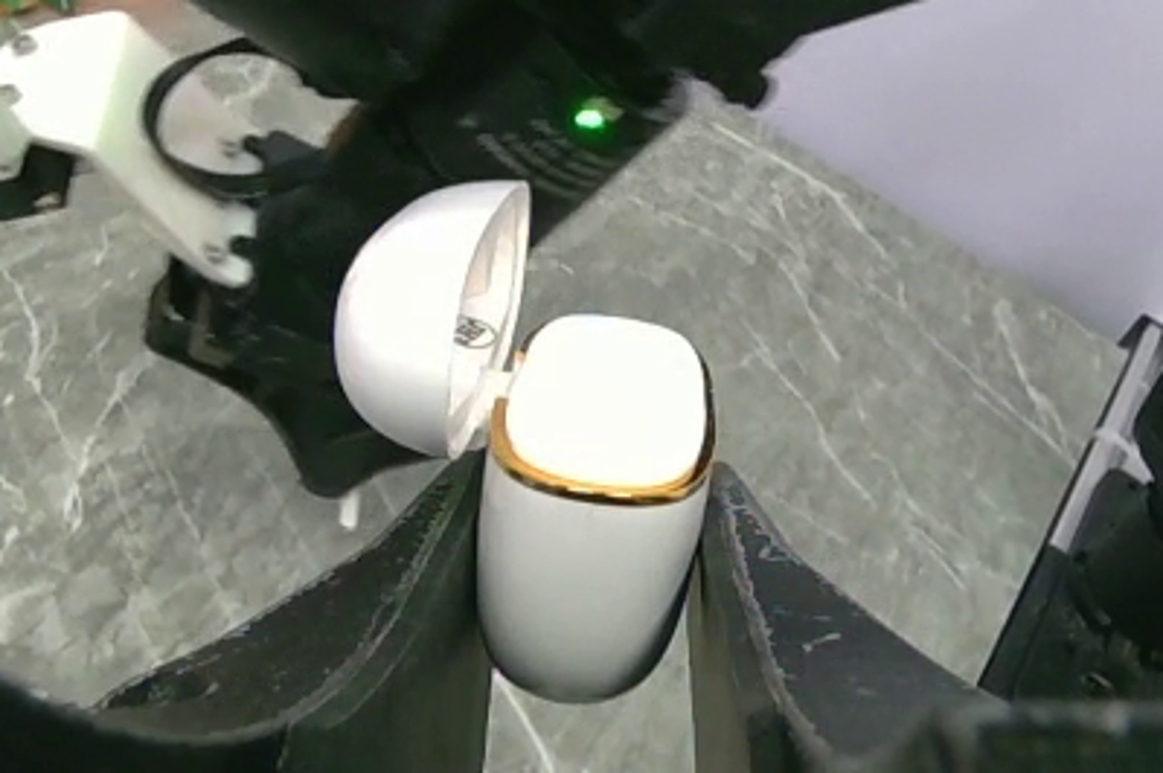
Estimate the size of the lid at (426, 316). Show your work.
Physical size ≈ 3.1 cm
Edge pixels: (401, 443), (452, 186)
Size in the image = sqrt((452 - 401)^2 + (443 - 186)^2) = 262 px
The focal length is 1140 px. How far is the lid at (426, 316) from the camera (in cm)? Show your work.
Distance from the camera = focal length * physical size / size in the image = 1140 * 3.1 / 262 = 13.5 cm
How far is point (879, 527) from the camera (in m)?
0.54
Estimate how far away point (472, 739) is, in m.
0.12
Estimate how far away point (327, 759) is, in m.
0.06
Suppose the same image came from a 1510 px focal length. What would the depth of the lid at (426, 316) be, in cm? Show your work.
Distance from the camera = focal length * physical size / size in the image = 1510 * 3.1 / 262 = 17.9 cm
